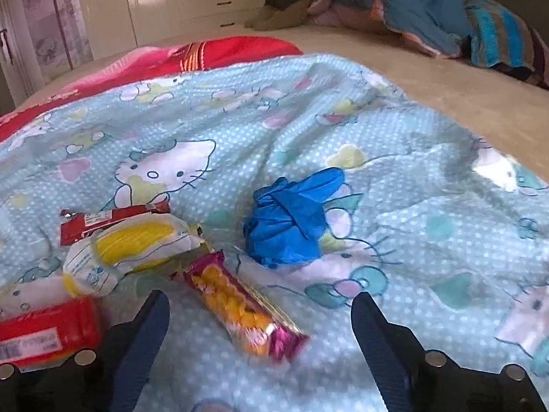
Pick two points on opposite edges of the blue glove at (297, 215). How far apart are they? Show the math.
Physical size ≈ 5.2 cm
Edges: (253, 201), (328, 225)
Apparent size = √((328 − 253)² + (225 − 201)²) = 79 px
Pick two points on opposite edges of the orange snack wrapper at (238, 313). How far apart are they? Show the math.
Physical size ≈ 2.3 cm
Edges: (225, 327), (259, 293)
Apparent size = √((259 − 225)² + (327 − 293)²) = 48 px
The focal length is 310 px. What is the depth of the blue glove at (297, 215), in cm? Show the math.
Distance = focal length × physical size / apparent size = 310 × 5.2 / 79 = 20.4 cm
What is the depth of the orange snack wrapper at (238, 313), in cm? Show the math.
Distance = focal length × physical size / apparent size = 310 × 2.3 / 48 = 14.9 cm
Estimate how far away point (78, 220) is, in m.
0.23
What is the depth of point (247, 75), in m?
0.45
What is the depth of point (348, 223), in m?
0.20
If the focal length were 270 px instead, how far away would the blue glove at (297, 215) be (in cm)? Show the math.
Distance = focal length × physical size / apparent size = 270 × 5.2 / 79 = 17.8 cm
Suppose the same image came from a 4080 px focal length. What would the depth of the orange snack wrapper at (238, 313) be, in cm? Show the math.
Distance = focal length × physical size / apparent size = 4080 × 2.3 / 48 = 195.5 cm
